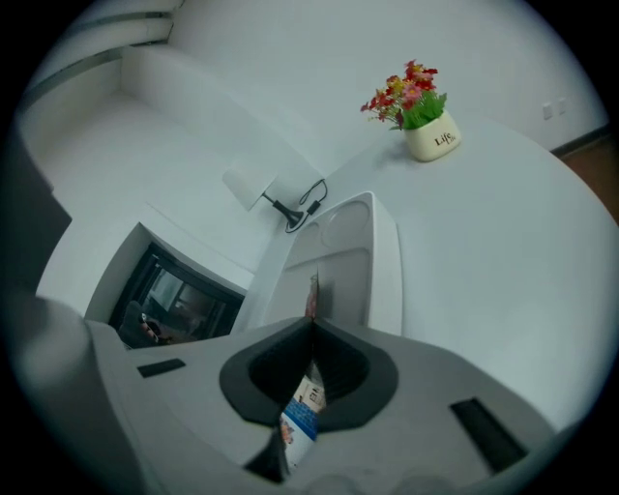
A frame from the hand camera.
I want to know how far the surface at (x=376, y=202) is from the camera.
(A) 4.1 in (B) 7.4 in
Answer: B
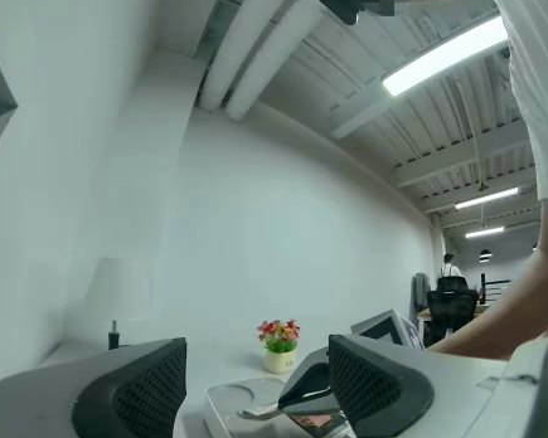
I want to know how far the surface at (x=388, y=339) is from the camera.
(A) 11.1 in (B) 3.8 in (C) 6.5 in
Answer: C
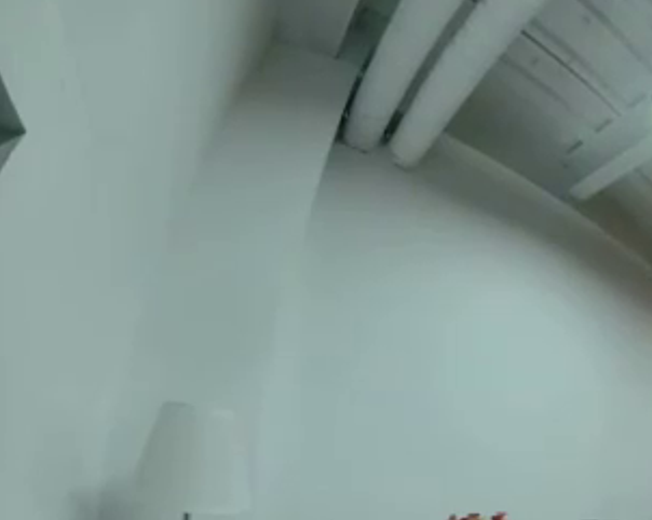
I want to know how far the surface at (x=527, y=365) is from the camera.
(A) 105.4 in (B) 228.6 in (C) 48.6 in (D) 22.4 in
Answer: C
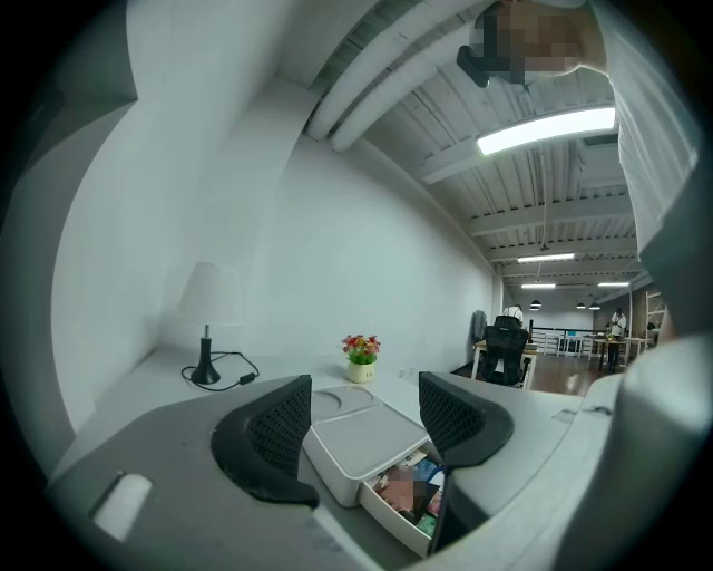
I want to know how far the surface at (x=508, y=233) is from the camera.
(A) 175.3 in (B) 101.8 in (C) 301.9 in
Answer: B
